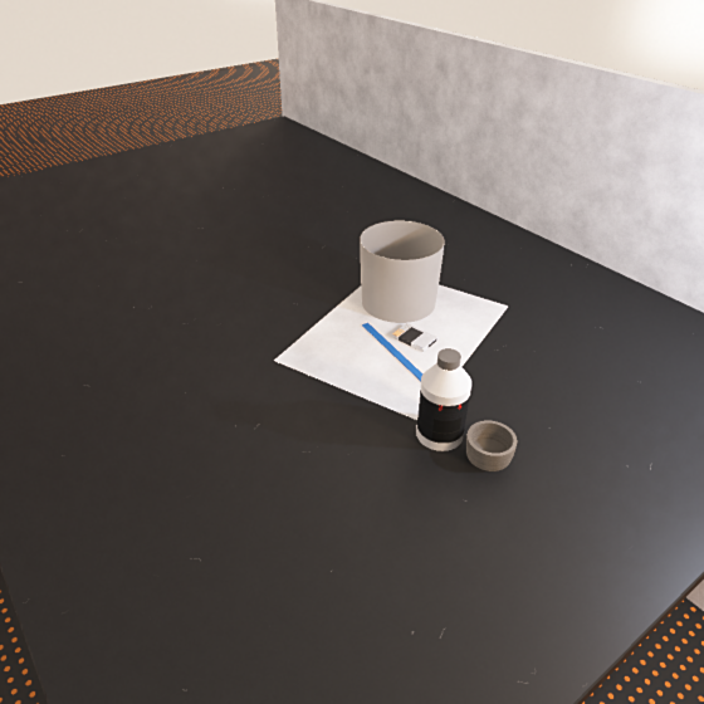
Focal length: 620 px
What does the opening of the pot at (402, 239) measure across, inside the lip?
14.3 cm
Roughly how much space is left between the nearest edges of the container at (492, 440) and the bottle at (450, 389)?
0.8 cm
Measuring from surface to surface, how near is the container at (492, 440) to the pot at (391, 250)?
29.1 cm
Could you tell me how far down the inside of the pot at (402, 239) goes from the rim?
11.9 cm
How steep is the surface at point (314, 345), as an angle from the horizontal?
0 deg
